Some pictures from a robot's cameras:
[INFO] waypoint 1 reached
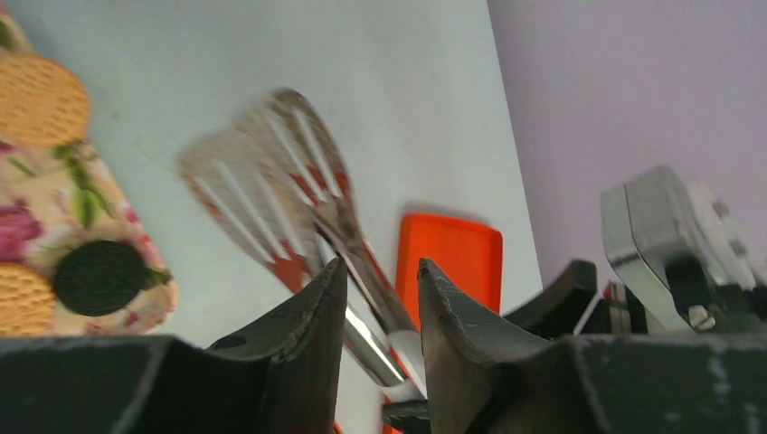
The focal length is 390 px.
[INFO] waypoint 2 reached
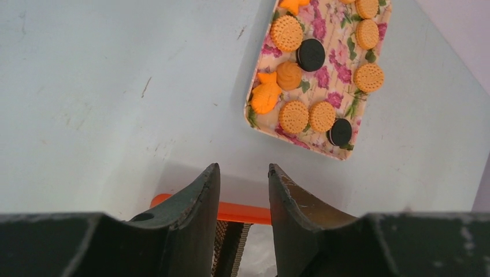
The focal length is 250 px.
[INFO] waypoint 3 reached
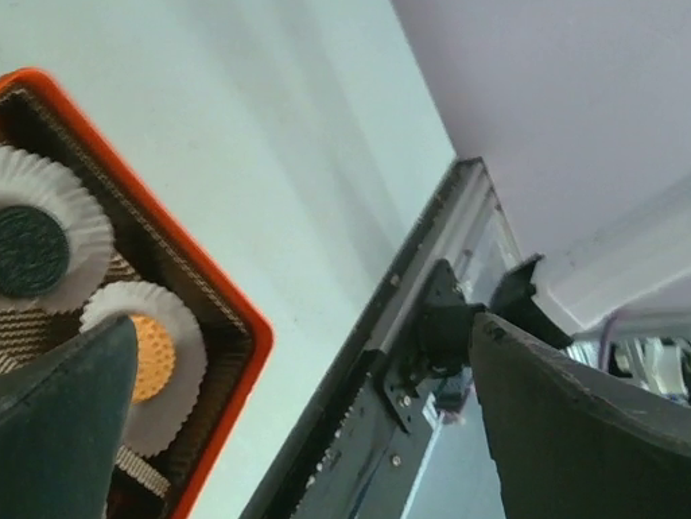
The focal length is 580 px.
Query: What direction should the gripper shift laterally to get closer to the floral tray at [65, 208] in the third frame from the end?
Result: left
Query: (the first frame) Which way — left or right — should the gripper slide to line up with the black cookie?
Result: left
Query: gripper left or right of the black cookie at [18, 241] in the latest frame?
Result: right
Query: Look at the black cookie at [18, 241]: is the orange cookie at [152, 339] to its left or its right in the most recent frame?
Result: right
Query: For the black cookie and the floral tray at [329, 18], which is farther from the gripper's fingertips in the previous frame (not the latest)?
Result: floral tray
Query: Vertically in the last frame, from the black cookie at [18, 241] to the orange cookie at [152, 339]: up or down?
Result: down
